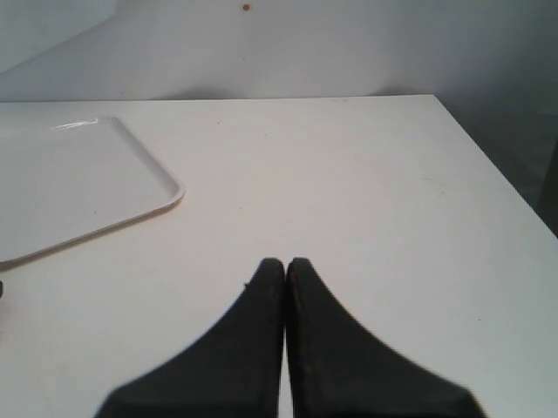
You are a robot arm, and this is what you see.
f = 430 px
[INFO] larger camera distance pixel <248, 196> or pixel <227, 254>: pixel <248, 196>
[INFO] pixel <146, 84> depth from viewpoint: 68.2 centimetres
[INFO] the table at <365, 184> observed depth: 48.4 centimetres
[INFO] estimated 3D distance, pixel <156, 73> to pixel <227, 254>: 40.1 centimetres
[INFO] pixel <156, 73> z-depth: 67.2 centimetres
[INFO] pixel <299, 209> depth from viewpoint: 44.2 centimetres
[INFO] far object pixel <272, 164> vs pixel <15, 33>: pixel <15, 33>
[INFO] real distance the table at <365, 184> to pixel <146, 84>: 39.9 centimetres
